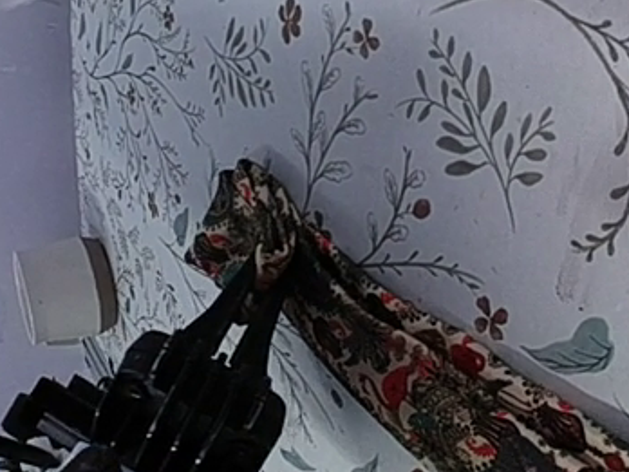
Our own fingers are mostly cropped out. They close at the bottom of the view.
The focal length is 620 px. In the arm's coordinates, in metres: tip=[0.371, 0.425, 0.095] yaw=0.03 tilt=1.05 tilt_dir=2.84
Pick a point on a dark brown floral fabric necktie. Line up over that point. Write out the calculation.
Dark brown floral fabric necktie: at (422, 375)
Where the gripper would land: (585, 338)
Gap right in the image ≈ -0.049 m
Gap up in the image ≈ -0.028 m
Image right, in the arm's axes = (cos(yaw), sin(yaw)) = (cos(0.03), sin(0.03)) = (1.000, 0.030)
Image up, in the arm's axes = (-sin(yaw), cos(yaw)) = (-0.030, 1.000)
Move = gap right × image right + gap up × image up = -0.049 × (1.000, 0.030) + (-0.028) × (-0.030, 1.000) = (-0.048, -0.029) m
Goal = tip + move = (0.371, 0.425) + (-0.048, -0.029) = (0.323, 0.396) m
Length of the move = √((-0.048)² + (-0.029)²) = 0.056 m
Lined up to begin with (within 0.02 m)? 0.056 ≥ 0.02, so no
